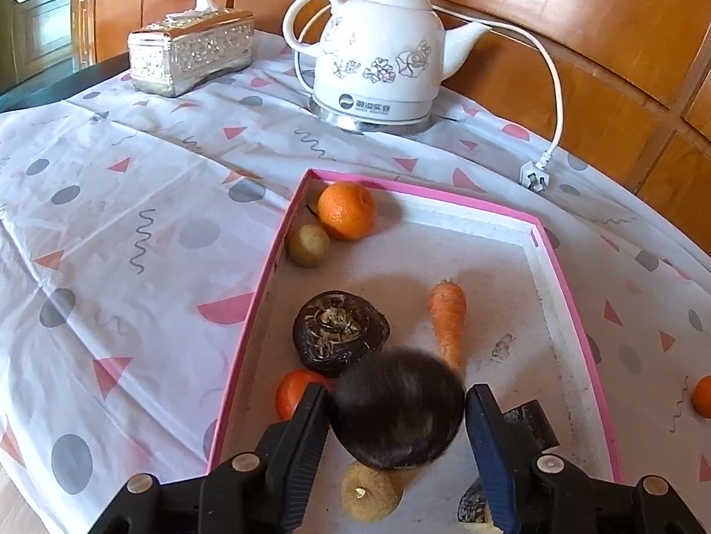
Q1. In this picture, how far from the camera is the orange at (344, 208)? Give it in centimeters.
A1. 22.6 centimeters

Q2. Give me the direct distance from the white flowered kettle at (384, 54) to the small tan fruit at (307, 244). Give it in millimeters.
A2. 235 millimeters

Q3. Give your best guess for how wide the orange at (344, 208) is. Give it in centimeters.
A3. 3.8 centimeters

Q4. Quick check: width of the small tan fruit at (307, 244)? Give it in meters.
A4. 0.026 meters

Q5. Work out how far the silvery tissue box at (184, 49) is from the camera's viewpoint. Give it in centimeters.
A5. 33.6 centimeters

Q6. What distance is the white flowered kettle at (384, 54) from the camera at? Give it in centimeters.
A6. 31.1 centimeters

